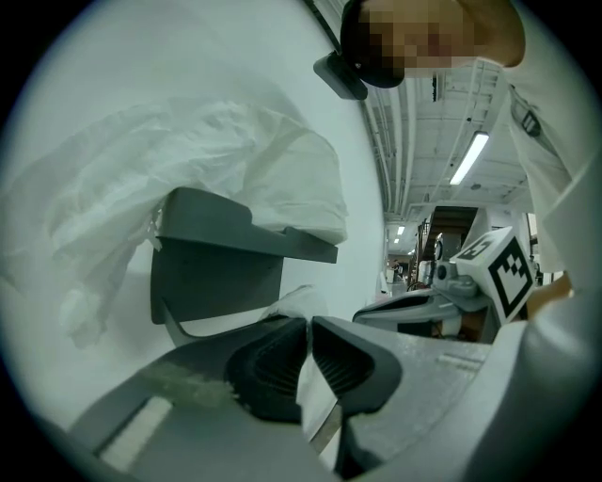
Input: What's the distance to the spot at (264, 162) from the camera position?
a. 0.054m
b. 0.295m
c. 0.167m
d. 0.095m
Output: d. 0.095m
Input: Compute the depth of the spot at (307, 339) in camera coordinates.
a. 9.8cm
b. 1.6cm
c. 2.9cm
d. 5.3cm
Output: a. 9.8cm
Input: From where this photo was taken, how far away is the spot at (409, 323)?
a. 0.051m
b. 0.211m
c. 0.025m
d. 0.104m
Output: d. 0.104m
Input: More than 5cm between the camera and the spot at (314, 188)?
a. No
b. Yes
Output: b. Yes
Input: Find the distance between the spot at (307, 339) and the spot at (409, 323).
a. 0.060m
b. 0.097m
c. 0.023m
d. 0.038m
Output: b. 0.097m
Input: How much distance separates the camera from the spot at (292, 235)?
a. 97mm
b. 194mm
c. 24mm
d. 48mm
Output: a. 97mm
